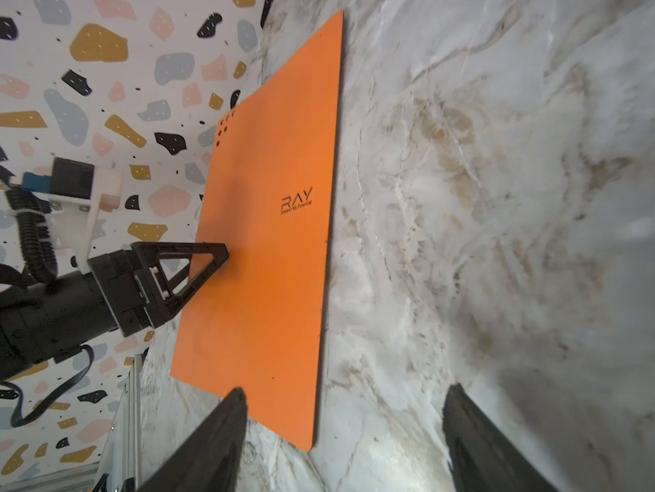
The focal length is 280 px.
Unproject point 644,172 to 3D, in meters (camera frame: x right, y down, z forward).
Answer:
(0.101, -0.022, 0.080)

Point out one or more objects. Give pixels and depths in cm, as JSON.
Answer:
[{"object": "folder", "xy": [273, 263], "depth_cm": 23.0}]

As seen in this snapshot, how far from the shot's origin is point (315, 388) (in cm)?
16.6

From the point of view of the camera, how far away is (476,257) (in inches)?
4.46

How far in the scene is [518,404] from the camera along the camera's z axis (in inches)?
3.57

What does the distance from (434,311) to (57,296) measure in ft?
0.916

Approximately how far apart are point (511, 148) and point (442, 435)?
115 millimetres

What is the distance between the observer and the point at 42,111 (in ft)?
1.252

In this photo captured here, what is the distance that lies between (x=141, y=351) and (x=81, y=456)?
10.52 inches

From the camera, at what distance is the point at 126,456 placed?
18.53 inches

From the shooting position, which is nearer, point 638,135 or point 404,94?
point 638,135

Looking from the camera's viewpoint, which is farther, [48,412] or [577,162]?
[48,412]

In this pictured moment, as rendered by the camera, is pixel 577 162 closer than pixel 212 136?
Yes

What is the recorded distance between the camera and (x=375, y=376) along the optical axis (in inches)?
5.48

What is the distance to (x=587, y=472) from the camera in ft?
0.248

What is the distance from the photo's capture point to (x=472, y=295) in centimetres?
11.1

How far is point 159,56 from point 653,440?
1.829 feet

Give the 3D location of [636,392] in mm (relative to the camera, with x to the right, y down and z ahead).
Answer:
(88, 39, 72)
